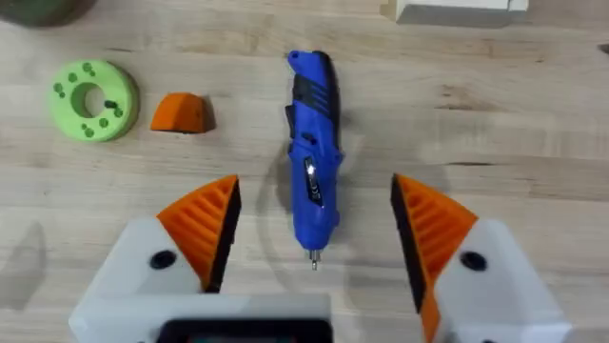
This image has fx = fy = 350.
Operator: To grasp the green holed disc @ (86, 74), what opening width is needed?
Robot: About 9.0 cm, judging by the image.
